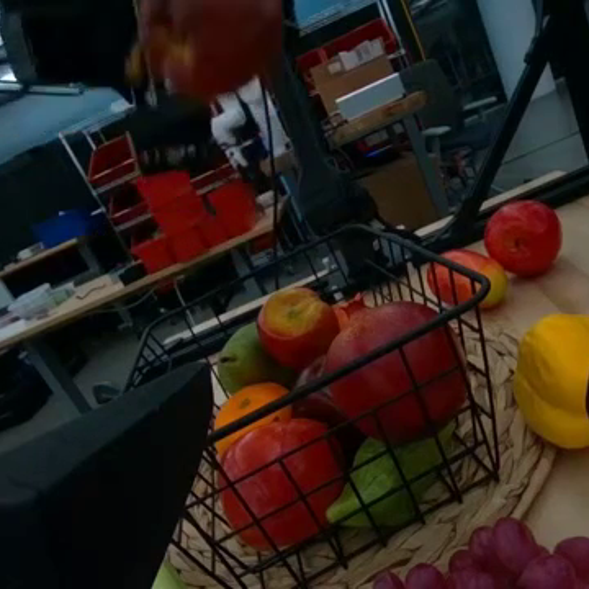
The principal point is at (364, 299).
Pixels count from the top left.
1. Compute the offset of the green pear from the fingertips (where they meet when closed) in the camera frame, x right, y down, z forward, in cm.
-10.5, 3.6, 32.7
